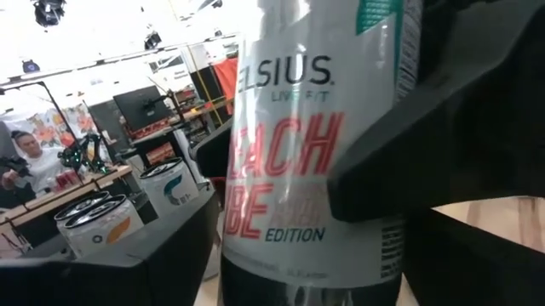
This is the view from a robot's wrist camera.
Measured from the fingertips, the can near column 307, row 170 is 4.4 centimeters away.
